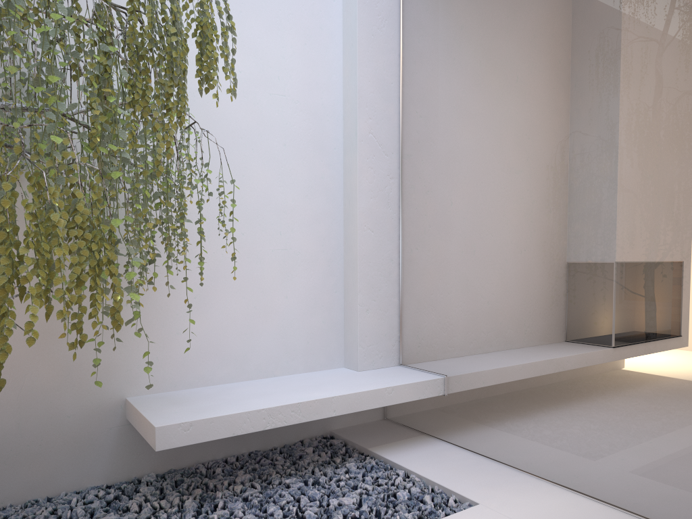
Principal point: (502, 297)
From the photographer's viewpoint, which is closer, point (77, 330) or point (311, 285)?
point (77, 330)

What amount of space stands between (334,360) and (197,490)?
3.54 feet

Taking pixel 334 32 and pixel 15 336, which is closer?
pixel 15 336

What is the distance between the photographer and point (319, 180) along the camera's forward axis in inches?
135

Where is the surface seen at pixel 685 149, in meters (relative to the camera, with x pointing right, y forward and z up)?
(0.66, 2.11, 0.55)

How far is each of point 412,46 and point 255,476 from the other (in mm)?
2570

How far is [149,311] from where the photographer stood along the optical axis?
2.87m

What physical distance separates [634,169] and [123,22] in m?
1.88

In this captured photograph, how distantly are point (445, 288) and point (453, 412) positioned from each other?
71 cm

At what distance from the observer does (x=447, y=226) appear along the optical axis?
3.23 m

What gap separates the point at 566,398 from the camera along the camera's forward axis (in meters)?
2.59

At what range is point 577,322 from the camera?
8.31ft

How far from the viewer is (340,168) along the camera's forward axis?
3509 millimetres

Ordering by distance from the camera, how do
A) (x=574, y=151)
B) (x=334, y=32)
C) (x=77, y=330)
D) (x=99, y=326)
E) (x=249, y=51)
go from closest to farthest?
(x=77, y=330) < (x=574, y=151) < (x=99, y=326) < (x=249, y=51) < (x=334, y=32)

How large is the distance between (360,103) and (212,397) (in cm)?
183

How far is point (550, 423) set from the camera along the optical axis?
2.68m

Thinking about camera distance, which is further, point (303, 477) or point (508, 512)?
point (303, 477)

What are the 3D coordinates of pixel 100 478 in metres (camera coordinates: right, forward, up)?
(-1.96, 2.77, -0.88)

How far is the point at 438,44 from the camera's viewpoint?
3.24 metres

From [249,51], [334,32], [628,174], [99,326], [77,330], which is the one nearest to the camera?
[77,330]

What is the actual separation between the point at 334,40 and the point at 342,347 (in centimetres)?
187

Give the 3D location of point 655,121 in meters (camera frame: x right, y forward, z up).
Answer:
(0.57, 2.20, 0.68)

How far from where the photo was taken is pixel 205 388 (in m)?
3.03
